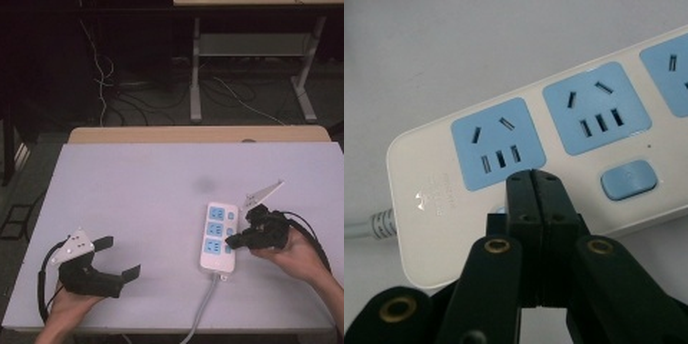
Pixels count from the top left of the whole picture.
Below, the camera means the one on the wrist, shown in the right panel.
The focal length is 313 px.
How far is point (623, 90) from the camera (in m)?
0.124
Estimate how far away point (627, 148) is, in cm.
11.7
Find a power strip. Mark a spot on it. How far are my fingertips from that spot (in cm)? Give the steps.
Where the fingertips would meet: at (522, 189), depth: about 11.2 cm
Power strip: at (597, 136), depth: about 12.1 cm
Ahead = object depth - fingertip depth = 12.1 - 11.2 = 0.9 cm
Right of the fingertips: about 2.9 cm
Down from the fingertips: about -2.0 cm
Distance = sqrt(ahead^2 + right^2 + down^2) = sqrt(0.9^2 + 2.9^2 + (-2.0)^2) = 3.6 cm
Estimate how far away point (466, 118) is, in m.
0.136
